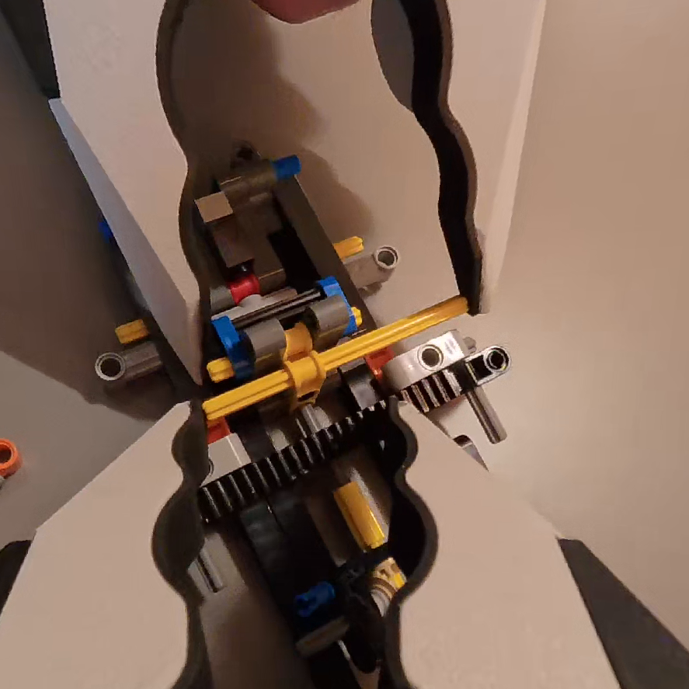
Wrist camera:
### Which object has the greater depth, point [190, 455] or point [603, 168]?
Point [603, 168].

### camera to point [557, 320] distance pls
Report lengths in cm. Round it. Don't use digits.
Twenty centimetres.

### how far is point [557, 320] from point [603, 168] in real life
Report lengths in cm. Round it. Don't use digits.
Six centimetres.

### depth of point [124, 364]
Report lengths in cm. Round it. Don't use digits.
Fifteen centimetres.

